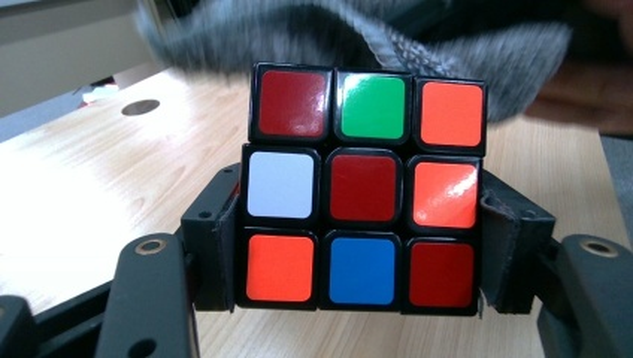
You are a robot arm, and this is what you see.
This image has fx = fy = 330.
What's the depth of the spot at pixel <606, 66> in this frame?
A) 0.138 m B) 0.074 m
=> A
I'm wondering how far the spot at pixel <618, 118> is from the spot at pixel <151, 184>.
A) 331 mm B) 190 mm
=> A
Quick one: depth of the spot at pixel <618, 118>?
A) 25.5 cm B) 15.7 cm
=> B
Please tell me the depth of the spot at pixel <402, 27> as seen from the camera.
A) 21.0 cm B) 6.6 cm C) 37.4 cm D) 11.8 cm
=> D
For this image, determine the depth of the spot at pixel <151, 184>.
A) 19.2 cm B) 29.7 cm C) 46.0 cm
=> B
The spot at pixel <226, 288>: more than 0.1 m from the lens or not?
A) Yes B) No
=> B
